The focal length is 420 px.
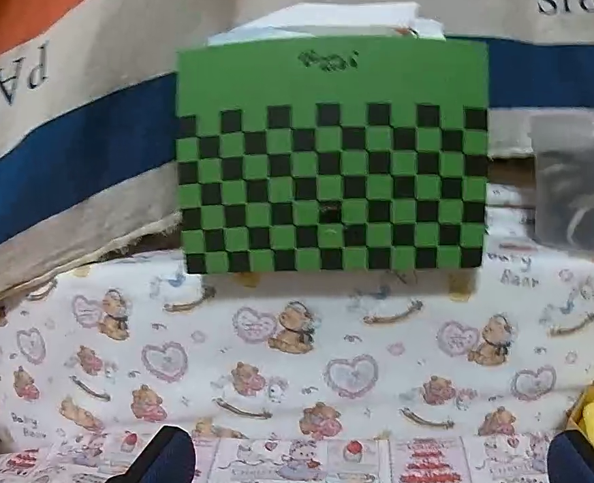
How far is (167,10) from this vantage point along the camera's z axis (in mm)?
261

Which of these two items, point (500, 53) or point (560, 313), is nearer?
point (560, 313)

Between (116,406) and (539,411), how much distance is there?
330mm

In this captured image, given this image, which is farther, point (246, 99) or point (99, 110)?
point (99, 110)

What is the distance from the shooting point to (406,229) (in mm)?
224

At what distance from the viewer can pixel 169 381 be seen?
0.928 ft

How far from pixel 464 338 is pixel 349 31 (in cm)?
21.0

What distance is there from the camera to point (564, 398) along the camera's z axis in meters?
0.249

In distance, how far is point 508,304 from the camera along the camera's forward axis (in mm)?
245

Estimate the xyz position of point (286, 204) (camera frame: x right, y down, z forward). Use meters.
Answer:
(-0.006, -0.020, 0.229)

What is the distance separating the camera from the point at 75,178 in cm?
26.5

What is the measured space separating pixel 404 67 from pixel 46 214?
252 mm

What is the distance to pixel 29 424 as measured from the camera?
0.309 meters

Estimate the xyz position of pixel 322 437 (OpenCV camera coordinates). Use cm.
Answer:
(1.5, 14.0, 27.6)

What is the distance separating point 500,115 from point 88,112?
1.062 ft

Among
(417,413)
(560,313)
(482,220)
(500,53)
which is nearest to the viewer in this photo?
(482,220)

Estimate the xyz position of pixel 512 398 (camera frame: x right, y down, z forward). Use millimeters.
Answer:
(153, 110, 254)

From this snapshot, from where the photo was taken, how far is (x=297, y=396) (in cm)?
27.4

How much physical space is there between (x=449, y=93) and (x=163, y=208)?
214mm

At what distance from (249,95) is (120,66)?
11.3 cm

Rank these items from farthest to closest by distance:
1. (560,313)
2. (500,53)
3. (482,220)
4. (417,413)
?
(500,53)
(417,413)
(560,313)
(482,220)

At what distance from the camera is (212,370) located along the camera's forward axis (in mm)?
277

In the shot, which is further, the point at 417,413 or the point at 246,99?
the point at 417,413
